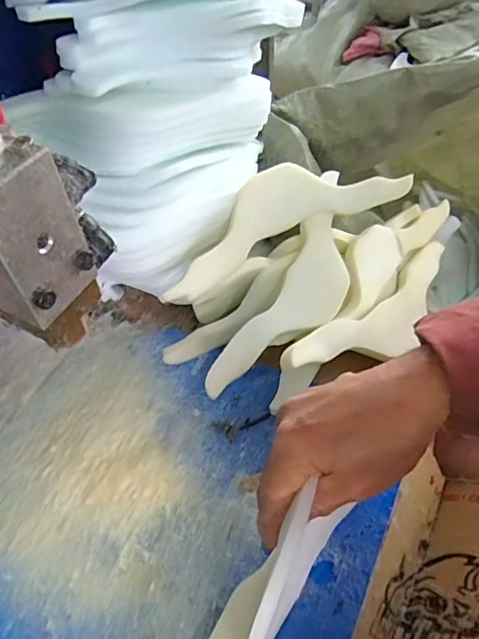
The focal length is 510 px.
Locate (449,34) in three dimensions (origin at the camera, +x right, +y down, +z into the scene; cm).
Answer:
(69.5, -94.5, 167.6)

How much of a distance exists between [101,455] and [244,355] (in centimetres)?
14.7

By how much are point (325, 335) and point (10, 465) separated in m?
0.291

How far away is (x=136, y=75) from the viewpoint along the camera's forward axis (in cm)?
39.7

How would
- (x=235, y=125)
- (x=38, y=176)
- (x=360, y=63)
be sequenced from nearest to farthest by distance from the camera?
1. (x=38, y=176)
2. (x=235, y=125)
3. (x=360, y=63)

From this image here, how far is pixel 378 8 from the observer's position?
1812mm

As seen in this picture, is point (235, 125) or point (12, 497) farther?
point (235, 125)

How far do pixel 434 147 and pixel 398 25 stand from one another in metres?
1.180

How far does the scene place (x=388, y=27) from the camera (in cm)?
183.5

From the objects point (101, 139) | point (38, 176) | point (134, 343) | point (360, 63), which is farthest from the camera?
point (360, 63)

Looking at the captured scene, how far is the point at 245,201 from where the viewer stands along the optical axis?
455mm

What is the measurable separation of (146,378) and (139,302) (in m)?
0.104

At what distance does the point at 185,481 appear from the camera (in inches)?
16.34

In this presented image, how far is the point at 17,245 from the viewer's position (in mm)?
174

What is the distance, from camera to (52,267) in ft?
0.632

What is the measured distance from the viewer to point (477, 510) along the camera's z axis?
45.8 cm

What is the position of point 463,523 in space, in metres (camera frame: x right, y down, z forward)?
(0.202, 0.184, 0.457)

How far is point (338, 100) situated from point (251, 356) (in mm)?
311

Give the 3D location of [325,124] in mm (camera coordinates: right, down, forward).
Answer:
(96, -219, 568)

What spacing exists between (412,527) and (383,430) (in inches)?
9.19

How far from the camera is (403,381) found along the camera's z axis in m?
0.276

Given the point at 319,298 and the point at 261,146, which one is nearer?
the point at 319,298

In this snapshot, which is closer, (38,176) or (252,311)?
(38,176)
